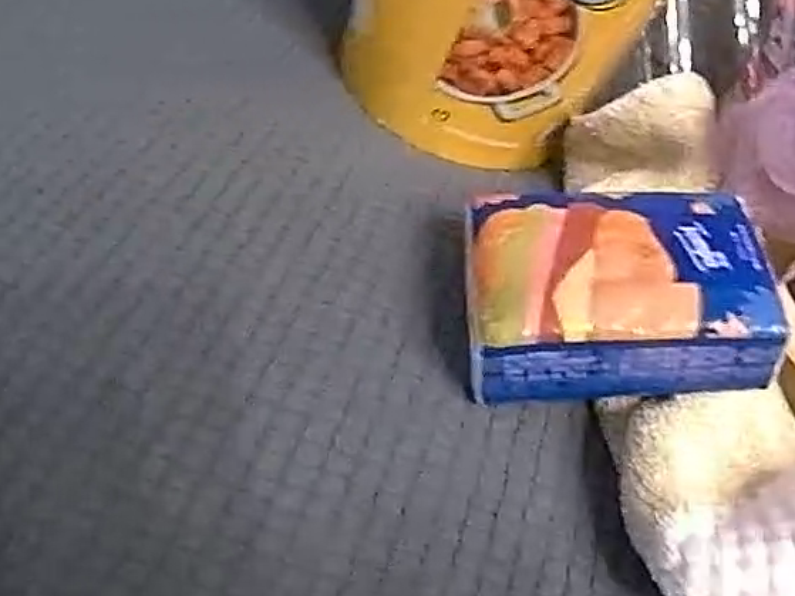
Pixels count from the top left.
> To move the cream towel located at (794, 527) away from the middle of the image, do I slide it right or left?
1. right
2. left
1
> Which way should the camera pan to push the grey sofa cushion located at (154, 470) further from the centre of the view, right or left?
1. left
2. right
2
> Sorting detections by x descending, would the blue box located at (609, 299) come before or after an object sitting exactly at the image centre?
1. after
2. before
2
